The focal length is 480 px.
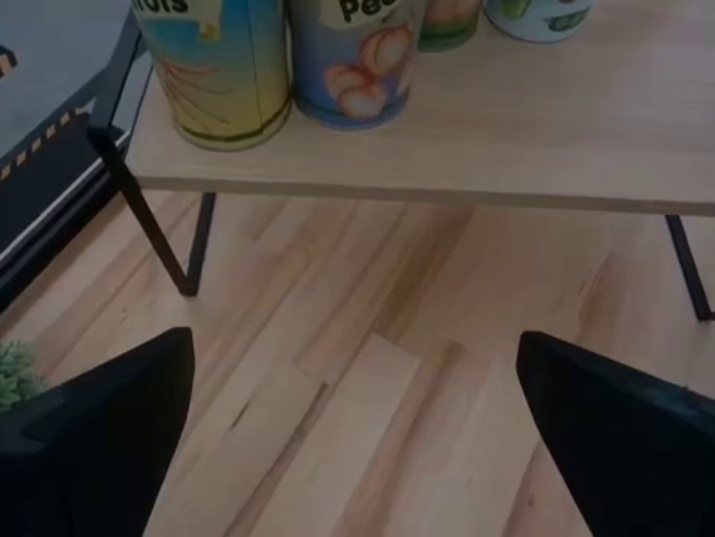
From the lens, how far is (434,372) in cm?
35.5

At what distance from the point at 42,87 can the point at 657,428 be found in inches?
78.45

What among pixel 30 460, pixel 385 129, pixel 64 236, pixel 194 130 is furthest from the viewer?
pixel 64 236

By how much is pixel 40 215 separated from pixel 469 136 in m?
0.34

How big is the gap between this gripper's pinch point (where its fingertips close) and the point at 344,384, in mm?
245

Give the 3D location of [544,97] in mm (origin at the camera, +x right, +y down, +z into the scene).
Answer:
(106, -97, 283)

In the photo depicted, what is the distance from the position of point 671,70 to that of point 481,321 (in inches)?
7.79

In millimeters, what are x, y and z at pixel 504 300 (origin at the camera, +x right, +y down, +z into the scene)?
(114, 25, 385)

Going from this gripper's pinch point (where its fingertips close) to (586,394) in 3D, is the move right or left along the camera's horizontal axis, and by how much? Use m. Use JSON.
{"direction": "right", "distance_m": 0.038}

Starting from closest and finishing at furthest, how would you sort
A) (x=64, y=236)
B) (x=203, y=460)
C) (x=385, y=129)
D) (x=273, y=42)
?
(x=273, y=42) → (x=385, y=129) → (x=203, y=460) → (x=64, y=236)

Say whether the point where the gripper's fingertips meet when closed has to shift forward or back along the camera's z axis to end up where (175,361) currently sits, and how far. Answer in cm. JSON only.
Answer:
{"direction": "back", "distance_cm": 2.0}

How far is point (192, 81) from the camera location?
21.3cm

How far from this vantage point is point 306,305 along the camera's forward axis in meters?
0.37

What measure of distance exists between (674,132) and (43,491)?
32.2cm

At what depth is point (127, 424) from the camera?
0.07m

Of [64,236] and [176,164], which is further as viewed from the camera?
[64,236]

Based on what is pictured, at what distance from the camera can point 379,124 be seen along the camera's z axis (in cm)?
26.5

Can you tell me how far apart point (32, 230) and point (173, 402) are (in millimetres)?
361

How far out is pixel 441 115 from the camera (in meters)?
0.27

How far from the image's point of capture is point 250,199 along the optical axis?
1.362ft

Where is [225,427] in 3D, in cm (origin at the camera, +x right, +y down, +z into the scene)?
(-9.1, 11.0, 32.6)

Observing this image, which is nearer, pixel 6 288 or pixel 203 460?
pixel 203 460

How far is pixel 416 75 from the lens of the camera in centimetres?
28.6

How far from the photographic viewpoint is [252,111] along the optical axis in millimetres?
234

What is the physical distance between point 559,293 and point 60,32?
2.04 meters

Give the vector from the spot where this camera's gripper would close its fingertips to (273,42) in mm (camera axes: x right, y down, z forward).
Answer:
(-40, -121, 104)

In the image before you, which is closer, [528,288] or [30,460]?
[30,460]
